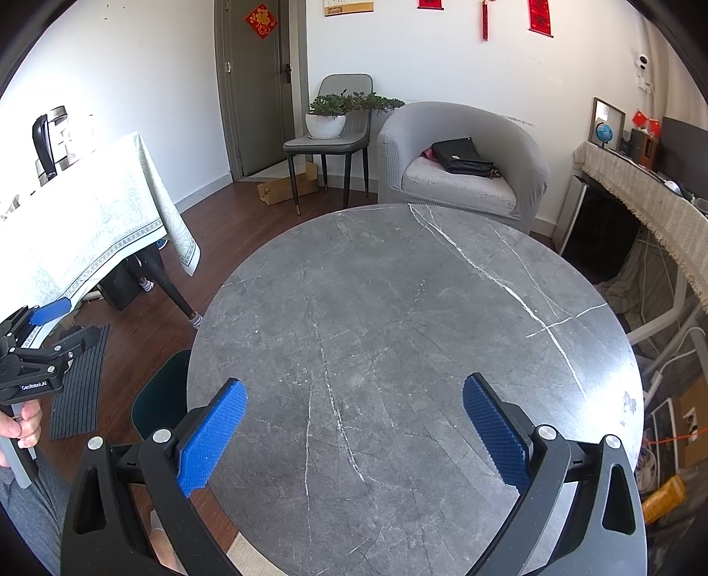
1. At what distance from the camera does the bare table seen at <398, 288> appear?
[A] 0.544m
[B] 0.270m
B
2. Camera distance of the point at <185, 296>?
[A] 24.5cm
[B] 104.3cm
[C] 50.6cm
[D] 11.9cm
B
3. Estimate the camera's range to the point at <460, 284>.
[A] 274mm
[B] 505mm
A
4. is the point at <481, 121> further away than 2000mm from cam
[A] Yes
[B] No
B
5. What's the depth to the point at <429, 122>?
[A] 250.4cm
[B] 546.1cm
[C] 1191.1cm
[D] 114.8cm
D
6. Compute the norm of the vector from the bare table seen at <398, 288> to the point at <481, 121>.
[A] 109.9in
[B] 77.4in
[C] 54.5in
C
